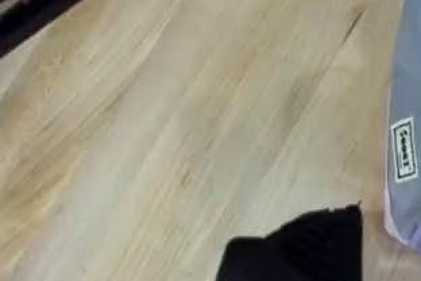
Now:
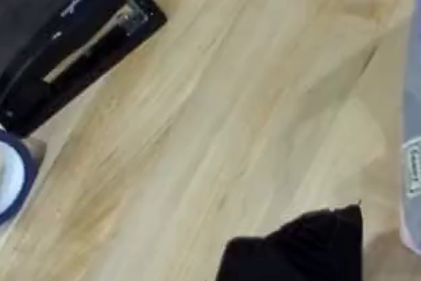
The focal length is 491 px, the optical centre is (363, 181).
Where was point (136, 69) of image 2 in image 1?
[85, 23]
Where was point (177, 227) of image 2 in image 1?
[132, 205]
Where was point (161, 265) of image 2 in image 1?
[113, 246]
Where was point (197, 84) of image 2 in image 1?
[157, 44]
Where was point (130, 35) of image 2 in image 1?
out of view
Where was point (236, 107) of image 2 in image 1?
[202, 72]
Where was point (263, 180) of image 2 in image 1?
[232, 155]
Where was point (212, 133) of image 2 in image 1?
[173, 100]
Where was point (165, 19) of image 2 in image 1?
out of view
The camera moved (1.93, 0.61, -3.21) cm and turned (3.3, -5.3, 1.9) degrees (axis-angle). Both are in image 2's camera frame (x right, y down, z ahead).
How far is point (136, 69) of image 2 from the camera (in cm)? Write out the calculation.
Same point in image 1: (85, 23)
Lens distortion: small
Without the rotation = (85, 23) rotated by (-3.3, 5.3, -1.9) degrees = (142, 68)
Parallax in x = 142 - 136 = 6 px, too small to triangulate
Depth by eye ≈ 46.9 cm
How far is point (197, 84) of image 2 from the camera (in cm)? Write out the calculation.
Same point in image 1: (157, 44)
Lens distortion: small
Without the rotation = (157, 44) rotated by (-3.3, 5.3, -1.9) degrees = (207, 84)
Parallax in x = 207 - 197 = 10 px
Pixels from centre = 207 - 363 = -156 px
Depth = (focal length × move right - pixels from centre × move ahead) / parallax = (491 × 1.93 - (-156) × (-3.21)) / 10 = (947.63 - 500.76) / 10 = 446.87 / 10 = 44.7 cm
